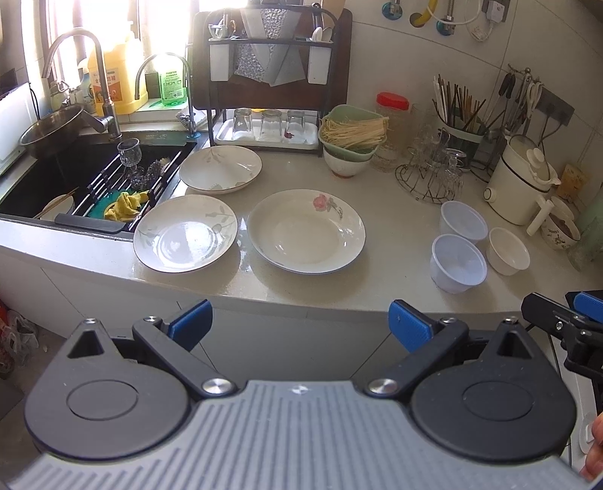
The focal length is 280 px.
3D distance between the curved steel faucet at (100, 63) and point (181, 283) (cm): 71
far object point (458, 35) vs point (523, 282): point (458, 35)
lens-to-curved steel faucet at (100, 63) distance (cm): 54
front-most of point (124, 441), the pale stone desk at (392, 241): point (124, 441)
point (181, 283) camera depth (cm): 41
